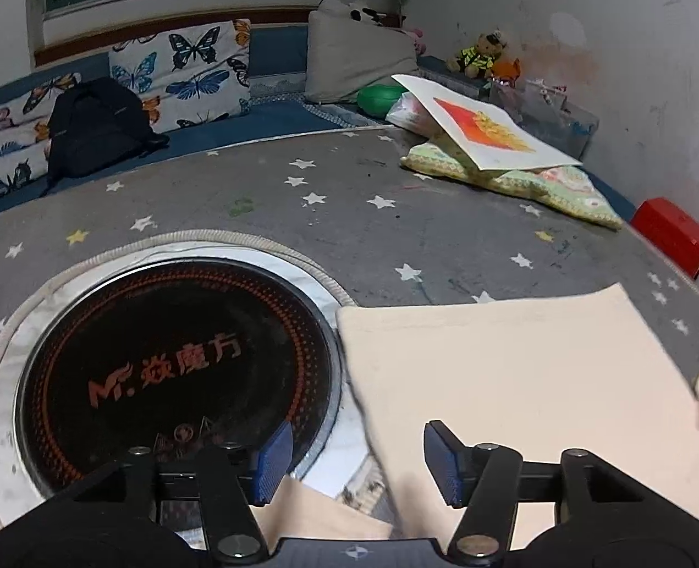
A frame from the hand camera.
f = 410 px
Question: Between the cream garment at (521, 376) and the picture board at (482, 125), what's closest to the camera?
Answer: That's the cream garment.

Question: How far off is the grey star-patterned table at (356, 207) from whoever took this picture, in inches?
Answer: Looks like 16.6 in.

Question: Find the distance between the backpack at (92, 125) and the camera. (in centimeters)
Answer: About 113.5 cm.

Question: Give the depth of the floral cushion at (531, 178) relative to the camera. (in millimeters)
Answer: I'd estimate 482 mm.

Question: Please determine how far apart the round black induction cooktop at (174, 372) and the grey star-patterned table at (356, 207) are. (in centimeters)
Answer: Approximately 25.2 cm.

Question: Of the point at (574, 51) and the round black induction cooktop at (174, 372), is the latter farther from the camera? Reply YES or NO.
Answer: NO

